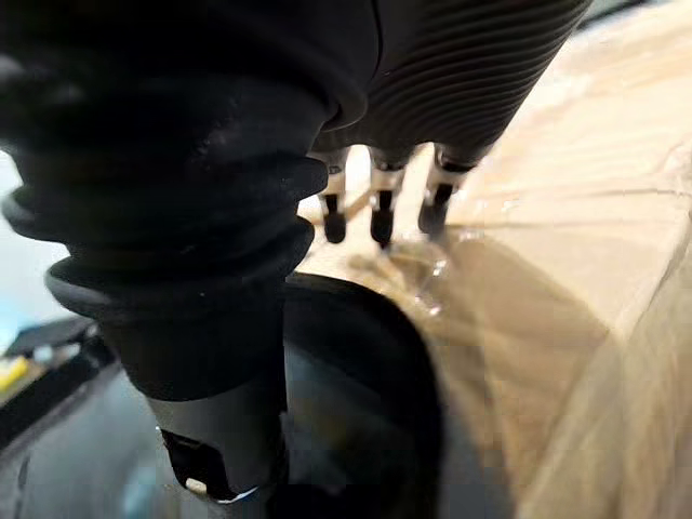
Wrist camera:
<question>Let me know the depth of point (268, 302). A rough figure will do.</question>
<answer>3 inches</answer>
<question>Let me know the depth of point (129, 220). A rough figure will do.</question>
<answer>2 inches</answer>
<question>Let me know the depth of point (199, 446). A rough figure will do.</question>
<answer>3 inches</answer>
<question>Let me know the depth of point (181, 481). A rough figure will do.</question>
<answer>3 inches</answer>
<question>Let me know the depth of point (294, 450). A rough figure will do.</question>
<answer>4 inches</answer>
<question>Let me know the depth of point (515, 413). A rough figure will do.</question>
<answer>4 inches</answer>
